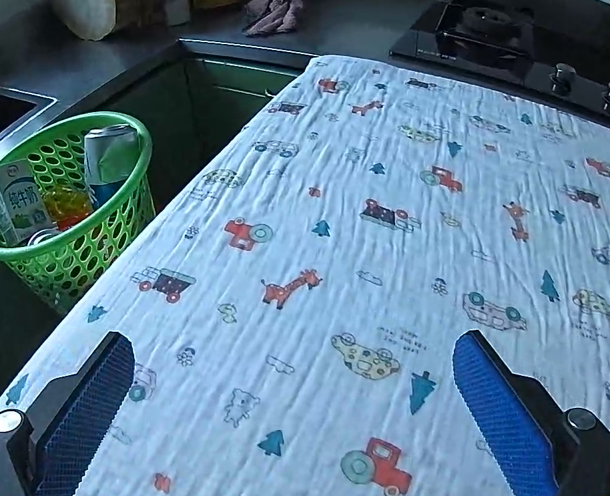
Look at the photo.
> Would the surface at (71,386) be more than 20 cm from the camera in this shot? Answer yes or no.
No
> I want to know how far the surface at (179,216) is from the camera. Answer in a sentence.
From where the picture was taken, the surface at (179,216) is about 38.2 cm away.
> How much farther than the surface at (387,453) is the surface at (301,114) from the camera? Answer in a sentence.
The surface at (301,114) is farther from the camera than the surface at (387,453) by 25.6 cm.
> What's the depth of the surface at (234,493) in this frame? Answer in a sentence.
The distance between the lens and the surface at (234,493) is 22.1 cm.
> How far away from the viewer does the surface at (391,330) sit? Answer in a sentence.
The surface at (391,330) is at a depth of 29.4 cm.
